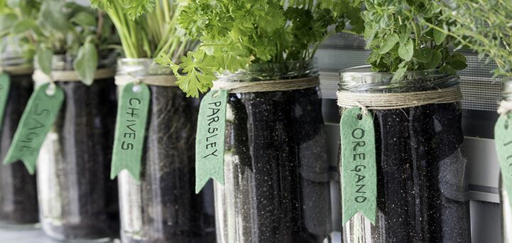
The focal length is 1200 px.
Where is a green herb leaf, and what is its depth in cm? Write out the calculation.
Location: (87, 62)
Endpoints: (85, 84), (89, 41)
Apparent size = sqrt((89 - 85)^2 + (84 - 41)^2) = 43 px
True size: about 3.9 cm
Depth = focal length * true size / apparent size = 1200 * 3.9 / 43 = 108.8 cm
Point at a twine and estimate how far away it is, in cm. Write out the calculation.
Location: (398, 98)
Endpoints: (338, 101), (461, 95)
Apparent size = sqrt((461 - 338)^2 + (101 - 95)^2) = 123 px
True size: about 8.5 cm
Depth = focal length * true size / apparent size = 1200 * 8.5 / 123 = 82.9 cm
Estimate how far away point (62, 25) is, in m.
1.095
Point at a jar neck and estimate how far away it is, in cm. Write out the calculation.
Location: (392, 86)
Endpoints: (340, 80), (458, 82)
Apparent size = sqrt((458 - 340)^2 + (82 - 80)^2) = 118 px
True size: about 8.2 cm
Depth = focal length * true size / apparent size = 1200 * 8.2 / 118 = 83.4 cm
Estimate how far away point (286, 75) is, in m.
0.915
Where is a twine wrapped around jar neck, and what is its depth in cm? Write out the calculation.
Location: (395, 92)
Endpoints: (338, 90), (459, 89)
Apparent size = sqrt((459 - 338)^2 + (90 - 89)^2) = 121 px
True size: about 8.4 cm
Depth = focal length * true size / apparent size = 1200 * 8.4 / 121 = 83.3 cm
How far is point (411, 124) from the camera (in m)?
0.832
